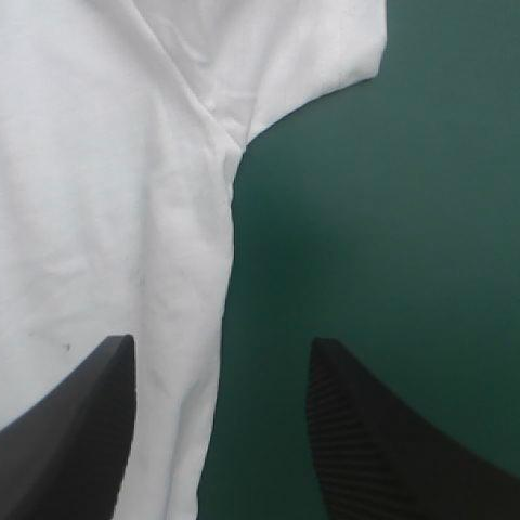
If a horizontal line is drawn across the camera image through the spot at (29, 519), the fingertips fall above it.
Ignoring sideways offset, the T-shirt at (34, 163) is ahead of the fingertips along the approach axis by 10.3 centimetres.
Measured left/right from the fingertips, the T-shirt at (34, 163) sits 7.3 centimetres left.
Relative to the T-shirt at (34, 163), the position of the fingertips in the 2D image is lower.
